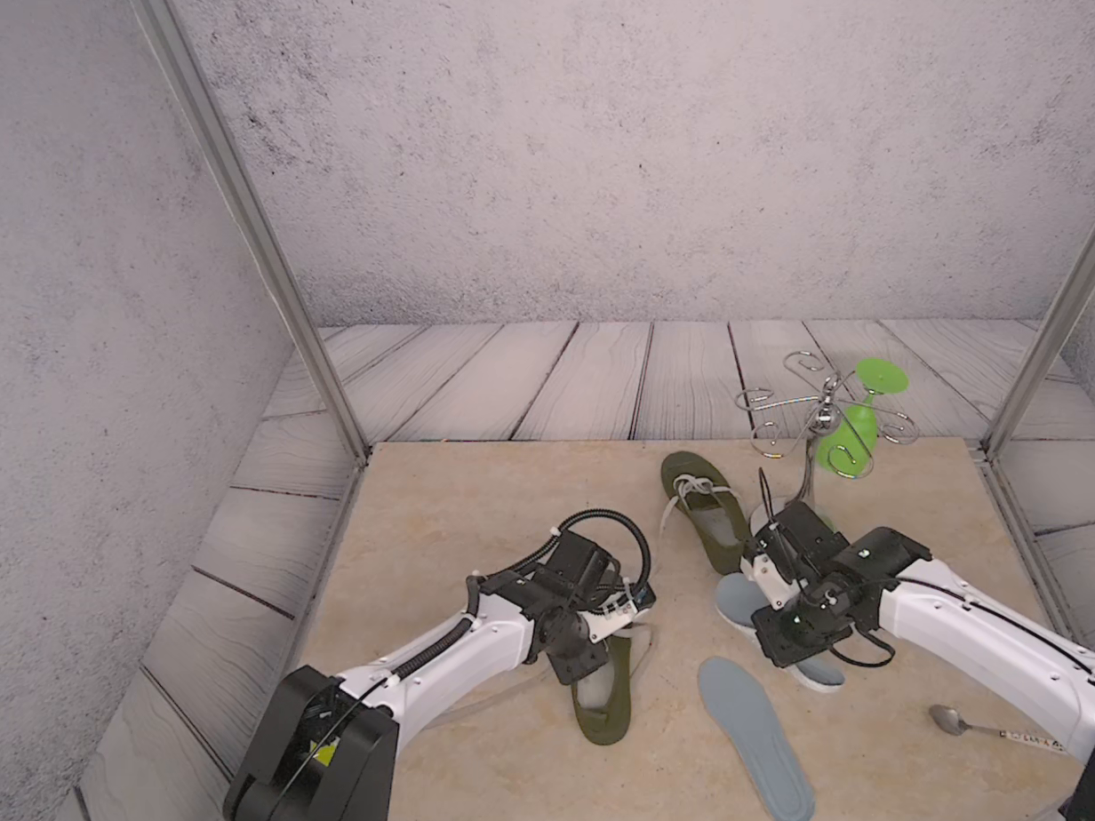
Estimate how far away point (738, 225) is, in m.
0.963
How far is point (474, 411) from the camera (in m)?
1.220
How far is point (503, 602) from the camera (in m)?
0.618
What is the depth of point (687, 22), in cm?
77.9
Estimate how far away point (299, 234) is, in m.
0.957
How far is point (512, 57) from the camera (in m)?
0.802
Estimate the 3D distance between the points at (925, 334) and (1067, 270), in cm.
20.9
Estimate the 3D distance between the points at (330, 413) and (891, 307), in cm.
96.2
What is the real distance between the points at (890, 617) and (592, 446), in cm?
77.1
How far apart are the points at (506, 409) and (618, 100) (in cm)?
54.6
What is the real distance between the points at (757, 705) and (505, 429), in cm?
67.4
